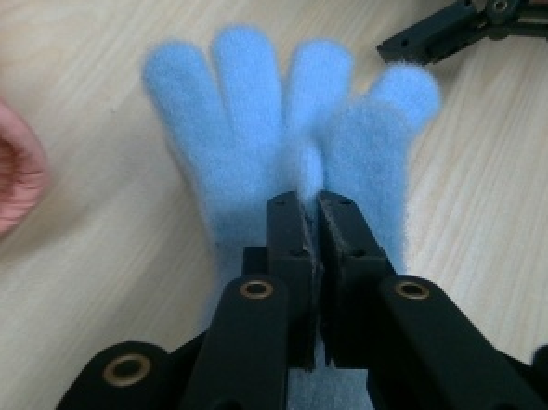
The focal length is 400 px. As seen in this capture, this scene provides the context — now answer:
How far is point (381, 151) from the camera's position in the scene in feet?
0.369

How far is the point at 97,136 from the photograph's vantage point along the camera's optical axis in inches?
5.95

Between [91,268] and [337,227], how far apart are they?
3.57 inches

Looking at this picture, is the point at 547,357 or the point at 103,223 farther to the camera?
the point at 103,223

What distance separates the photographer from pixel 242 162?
0.119 meters

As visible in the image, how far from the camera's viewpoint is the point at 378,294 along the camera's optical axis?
7.2cm

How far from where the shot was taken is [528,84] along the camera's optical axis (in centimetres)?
20.8

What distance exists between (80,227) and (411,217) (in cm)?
12.7

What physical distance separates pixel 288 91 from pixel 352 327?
3.35 inches

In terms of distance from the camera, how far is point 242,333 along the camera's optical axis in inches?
2.37

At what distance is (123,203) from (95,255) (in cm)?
2.0

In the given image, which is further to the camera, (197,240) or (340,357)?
(197,240)

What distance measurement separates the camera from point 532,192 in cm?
18.6

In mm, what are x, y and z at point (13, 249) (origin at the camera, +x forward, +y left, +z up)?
(133, 86, -15)

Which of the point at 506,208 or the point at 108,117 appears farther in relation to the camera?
the point at 506,208

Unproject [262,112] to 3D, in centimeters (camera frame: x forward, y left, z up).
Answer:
(12.7, 0.4, 2.9)

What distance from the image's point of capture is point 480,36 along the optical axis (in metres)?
0.166

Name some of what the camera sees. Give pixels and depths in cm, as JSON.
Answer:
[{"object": "blue glove", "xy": [288, 145], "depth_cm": 12.3}]
